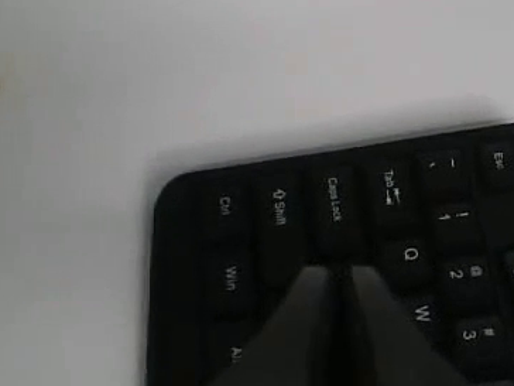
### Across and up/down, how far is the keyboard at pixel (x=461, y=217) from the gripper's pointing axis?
43 millimetres right; 25 millimetres down

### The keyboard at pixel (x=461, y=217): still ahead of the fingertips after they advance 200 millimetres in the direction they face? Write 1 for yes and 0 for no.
0

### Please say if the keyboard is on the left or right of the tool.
right

